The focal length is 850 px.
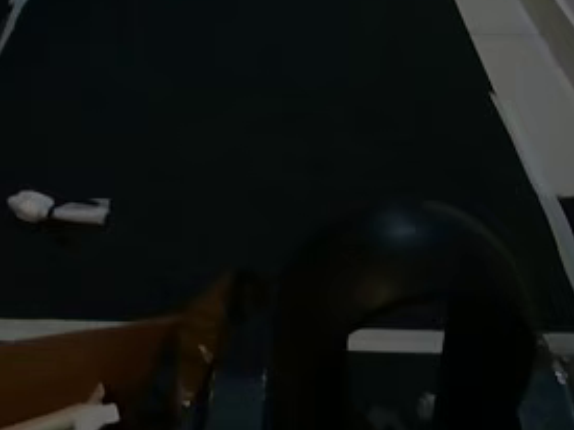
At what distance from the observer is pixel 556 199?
128.5 cm

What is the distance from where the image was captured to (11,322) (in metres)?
1.024

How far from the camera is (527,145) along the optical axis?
4.591 feet

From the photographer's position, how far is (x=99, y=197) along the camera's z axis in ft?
3.992

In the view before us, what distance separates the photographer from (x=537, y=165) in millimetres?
1352

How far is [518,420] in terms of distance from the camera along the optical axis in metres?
0.080
